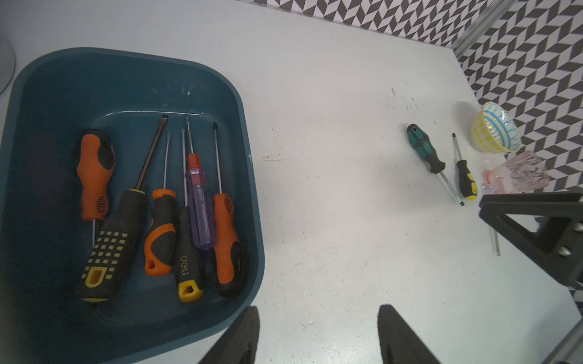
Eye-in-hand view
Q1. Which way, right or left, should the handle at [420, 142] be pushed, as seen from the camera, to bring it to the middle of the picture?
A1. left

Q2. Does `assert z(the black-and-yellow screwdriver at [104, 276]) >= z(the handle at [420, 142])` pass, with z the distance along the camera's optical axis?
A2. no

Q3. Scanning upward from the bottom edge of the image, which of the black-and-yellow screwdriver at [104, 276] or the handle at [420, 142] do you hit last?
A3. the handle

Q4. If paint floods the photo upward from the bottom, does the black-and-yellow screwdriver at [104, 276] stay clear of it longer than the handle at [420, 142]?
A4. no

Q5. Considering only the handle at [420, 142] and the black-and-yellow screwdriver at [104, 276], is the handle at [420, 142] in the background or the foreground?
A5. the background

Q6. If the black-and-yellow screwdriver at [104, 276] slid into the handle at [420, 142], which way would the handle at [420, 142] get knocked from the camera's view, left or right?
A6. right

